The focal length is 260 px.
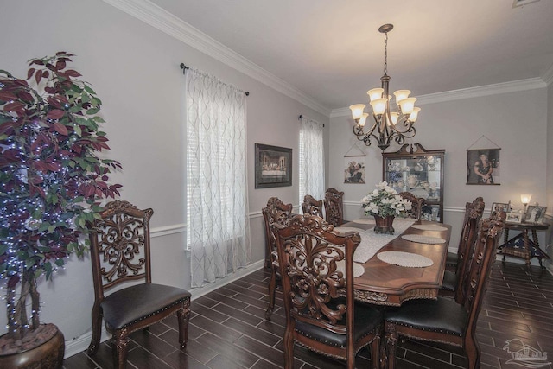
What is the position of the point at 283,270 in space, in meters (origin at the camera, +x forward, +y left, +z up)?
(1.58, -0.04, -0.52)

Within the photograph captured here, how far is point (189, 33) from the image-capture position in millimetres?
2783

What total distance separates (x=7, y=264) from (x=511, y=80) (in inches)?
243

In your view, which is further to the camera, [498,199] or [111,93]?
[498,199]

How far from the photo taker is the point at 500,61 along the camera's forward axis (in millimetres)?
3484

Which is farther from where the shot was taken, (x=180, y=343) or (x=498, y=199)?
(x=498, y=199)

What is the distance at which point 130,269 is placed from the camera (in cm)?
220

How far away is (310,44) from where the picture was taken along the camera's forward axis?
3057 mm

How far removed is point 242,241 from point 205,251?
2.03 ft

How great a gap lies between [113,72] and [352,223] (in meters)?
3.02

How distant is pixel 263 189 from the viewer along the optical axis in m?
4.01

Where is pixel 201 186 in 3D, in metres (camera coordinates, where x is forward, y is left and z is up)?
(2.92, 0.84, -0.02)

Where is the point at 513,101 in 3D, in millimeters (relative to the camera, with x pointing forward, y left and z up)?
(4285, -3895, 1362)

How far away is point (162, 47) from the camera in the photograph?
2.61m

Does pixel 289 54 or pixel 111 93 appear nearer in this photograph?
pixel 111 93

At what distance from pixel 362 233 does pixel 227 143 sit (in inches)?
75.1

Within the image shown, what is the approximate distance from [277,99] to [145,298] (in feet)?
11.2

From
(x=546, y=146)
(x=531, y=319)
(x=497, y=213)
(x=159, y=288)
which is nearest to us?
(x=497, y=213)

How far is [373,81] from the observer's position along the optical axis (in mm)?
4234

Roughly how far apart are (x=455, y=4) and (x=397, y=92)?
84cm

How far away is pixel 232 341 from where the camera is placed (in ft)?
7.18

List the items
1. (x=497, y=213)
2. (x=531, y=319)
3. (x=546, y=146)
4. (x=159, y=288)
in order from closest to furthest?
(x=497, y=213)
(x=159, y=288)
(x=531, y=319)
(x=546, y=146)

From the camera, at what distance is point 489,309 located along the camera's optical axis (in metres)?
2.72
